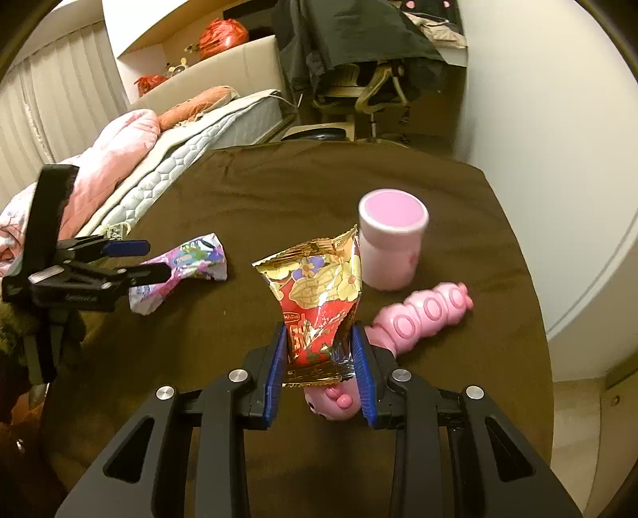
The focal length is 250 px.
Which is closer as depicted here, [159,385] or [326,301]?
[326,301]

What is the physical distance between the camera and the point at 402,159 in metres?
0.317

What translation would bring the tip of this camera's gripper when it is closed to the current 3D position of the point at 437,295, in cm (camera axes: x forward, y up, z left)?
(3.6, 1.6, -8.5)

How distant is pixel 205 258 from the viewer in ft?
0.692

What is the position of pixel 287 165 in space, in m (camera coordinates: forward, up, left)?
(0.336, 0.148, 0.046)

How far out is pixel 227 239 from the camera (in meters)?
0.255

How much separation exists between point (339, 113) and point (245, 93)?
0.571 meters

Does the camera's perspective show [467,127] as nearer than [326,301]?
No

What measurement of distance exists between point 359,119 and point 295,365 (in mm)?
1508

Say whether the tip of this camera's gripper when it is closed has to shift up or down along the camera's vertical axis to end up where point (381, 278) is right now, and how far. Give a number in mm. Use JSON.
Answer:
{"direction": "up", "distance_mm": 28}

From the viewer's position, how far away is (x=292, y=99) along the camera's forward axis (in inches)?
43.31

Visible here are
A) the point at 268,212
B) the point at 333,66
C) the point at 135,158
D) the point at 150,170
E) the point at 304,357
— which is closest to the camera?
the point at 304,357

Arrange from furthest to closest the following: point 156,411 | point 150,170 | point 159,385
point 150,170
point 159,385
point 156,411

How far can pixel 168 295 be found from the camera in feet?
0.677

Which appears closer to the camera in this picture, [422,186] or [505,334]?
[505,334]

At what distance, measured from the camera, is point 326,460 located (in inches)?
4.70

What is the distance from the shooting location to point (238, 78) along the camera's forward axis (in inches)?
39.90

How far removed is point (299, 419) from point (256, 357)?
0.085 m

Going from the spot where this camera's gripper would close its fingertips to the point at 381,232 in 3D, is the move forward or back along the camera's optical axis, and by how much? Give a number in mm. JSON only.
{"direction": "forward", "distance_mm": 29}

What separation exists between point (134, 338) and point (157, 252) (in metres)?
0.118

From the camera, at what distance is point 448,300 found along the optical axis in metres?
0.160

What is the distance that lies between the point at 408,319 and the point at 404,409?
99mm

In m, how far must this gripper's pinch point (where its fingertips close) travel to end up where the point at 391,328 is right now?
0.050

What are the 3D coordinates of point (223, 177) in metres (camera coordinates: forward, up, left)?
(0.349, 0.141, 0.150)

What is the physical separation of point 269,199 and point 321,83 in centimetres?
87.7

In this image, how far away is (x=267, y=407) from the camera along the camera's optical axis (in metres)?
0.065

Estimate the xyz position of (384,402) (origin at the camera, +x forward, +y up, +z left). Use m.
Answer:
(0.066, -0.042, -0.020)
